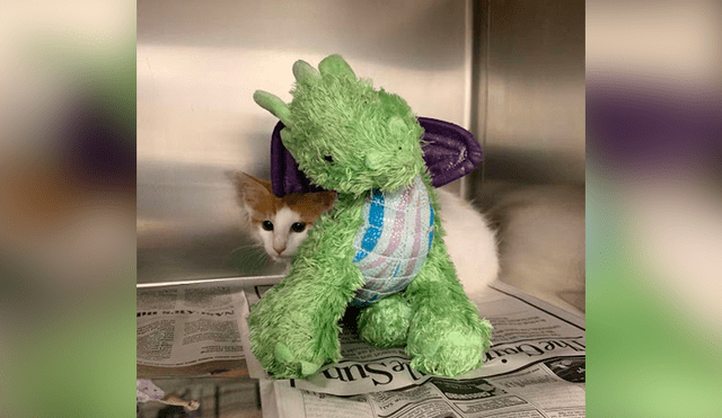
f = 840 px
Does the kitten near (x=310, y=206) surpass 1.9 inches in width? Return a boolean.
true
Compute the depth of the kitten near (x=310, y=206) in camera coordinates.
~32.9 inches
